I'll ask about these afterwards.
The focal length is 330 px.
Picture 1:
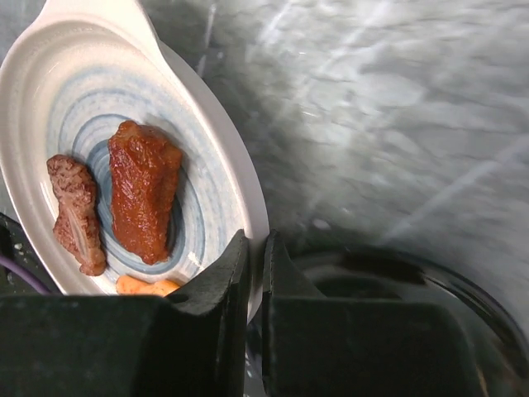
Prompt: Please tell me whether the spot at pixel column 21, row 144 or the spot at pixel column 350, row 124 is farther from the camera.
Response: the spot at pixel column 21, row 144

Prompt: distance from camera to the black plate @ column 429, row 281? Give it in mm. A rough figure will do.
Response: 139 millimetres

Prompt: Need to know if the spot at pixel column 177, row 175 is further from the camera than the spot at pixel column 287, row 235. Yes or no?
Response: no

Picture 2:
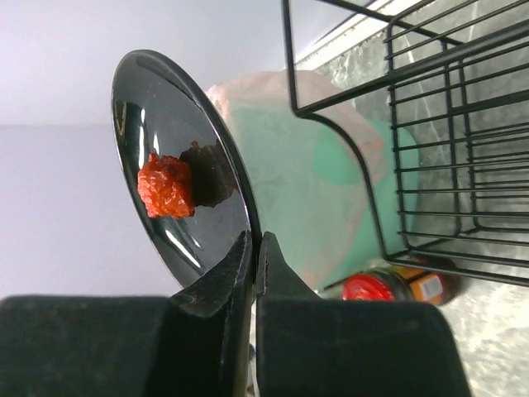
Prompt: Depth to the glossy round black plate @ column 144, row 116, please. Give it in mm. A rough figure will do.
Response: 193 millimetres

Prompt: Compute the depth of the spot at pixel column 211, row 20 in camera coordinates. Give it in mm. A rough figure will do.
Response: 427 millimetres

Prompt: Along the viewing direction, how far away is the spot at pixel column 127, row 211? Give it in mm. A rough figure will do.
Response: 745 millimetres

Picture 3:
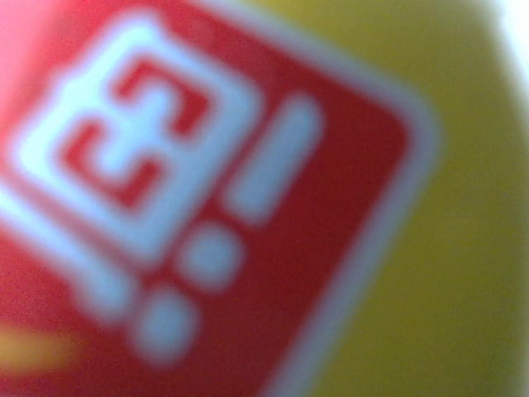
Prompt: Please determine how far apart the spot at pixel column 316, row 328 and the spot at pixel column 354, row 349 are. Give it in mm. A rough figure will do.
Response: 3 millimetres

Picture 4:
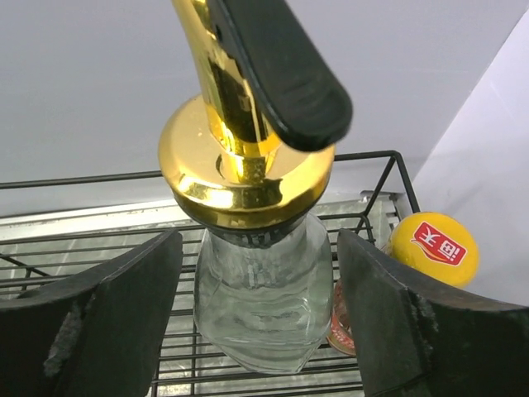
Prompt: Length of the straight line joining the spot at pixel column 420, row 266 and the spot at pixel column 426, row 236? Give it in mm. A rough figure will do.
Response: 13 millimetres

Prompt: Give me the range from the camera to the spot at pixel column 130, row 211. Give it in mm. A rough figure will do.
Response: 514 millimetres

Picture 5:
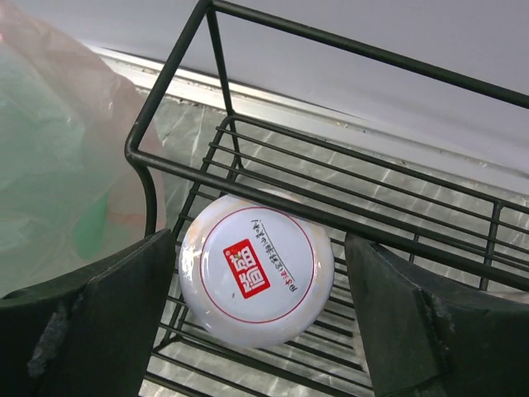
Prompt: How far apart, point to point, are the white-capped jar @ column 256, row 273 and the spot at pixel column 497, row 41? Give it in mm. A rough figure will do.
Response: 266 millimetres

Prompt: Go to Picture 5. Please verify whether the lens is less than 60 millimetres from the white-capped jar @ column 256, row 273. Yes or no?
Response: no

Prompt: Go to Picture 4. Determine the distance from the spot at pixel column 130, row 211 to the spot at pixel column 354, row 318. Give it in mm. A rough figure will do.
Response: 471 millimetres

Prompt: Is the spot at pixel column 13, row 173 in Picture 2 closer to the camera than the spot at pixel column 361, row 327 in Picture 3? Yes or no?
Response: no

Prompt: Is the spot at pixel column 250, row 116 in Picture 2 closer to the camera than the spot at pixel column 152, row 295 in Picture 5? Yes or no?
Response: no

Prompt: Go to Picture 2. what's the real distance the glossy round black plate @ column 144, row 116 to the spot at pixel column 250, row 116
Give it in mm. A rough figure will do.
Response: 72 millimetres

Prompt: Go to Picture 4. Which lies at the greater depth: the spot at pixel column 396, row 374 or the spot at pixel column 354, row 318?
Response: the spot at pixel column 354, row 318

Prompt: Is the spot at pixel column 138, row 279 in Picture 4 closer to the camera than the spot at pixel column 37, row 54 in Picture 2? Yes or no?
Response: yes

